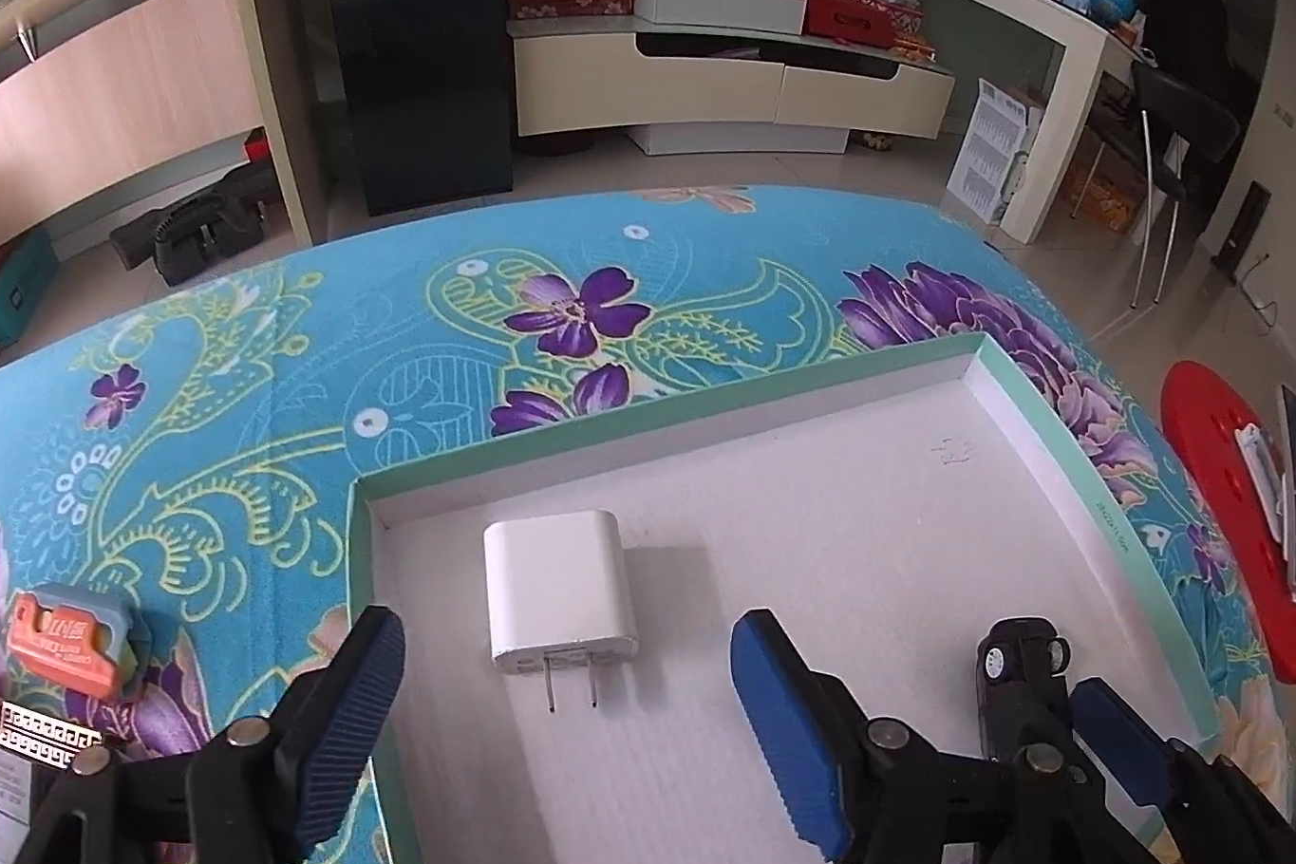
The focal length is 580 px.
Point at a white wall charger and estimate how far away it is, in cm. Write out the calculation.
Position in the image: (559, 594)
Endpoints: (489, 622), (632, 603)
Size in the image = √((632 − 489)² + (622 − 603)²) = 144 px
Physical size ≈ 4.1 cm
Depth = focal length × physical size ÷ size in the image = 580 × 4.1 ÷ 144 = 16.5 cm
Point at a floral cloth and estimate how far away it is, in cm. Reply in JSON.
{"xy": [410, 324], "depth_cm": 26.4}
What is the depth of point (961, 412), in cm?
23.3
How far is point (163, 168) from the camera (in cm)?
110.0
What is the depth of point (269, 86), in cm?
62.6
